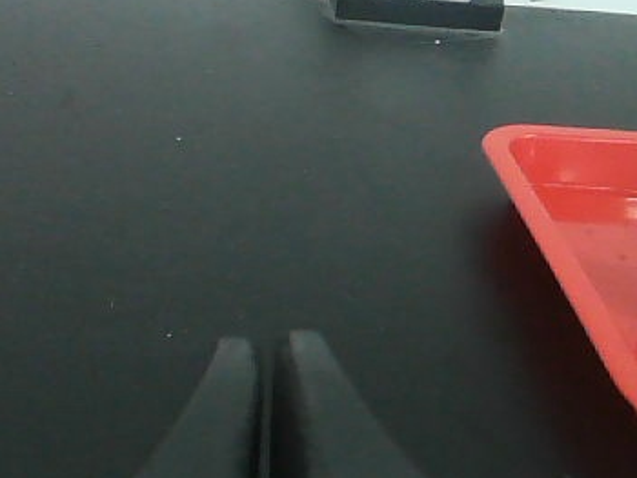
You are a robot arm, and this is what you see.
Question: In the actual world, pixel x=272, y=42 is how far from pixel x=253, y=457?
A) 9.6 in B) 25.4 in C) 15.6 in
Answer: B

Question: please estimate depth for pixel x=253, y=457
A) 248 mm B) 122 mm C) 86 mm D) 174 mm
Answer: C

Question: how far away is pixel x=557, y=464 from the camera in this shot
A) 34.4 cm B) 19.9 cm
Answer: A

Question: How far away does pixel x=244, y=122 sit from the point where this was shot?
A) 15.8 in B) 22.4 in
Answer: B

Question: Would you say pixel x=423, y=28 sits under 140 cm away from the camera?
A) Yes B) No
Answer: A

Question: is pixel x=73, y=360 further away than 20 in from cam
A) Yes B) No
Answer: B

